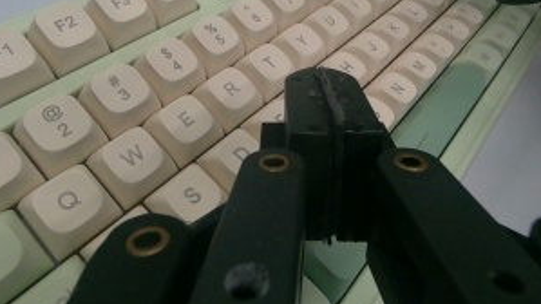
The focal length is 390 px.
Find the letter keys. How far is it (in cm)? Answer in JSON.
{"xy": [165, 123], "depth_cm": 11.0}
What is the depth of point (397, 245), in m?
0.067
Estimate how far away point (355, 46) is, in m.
0.154
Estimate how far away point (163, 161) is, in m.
0.105
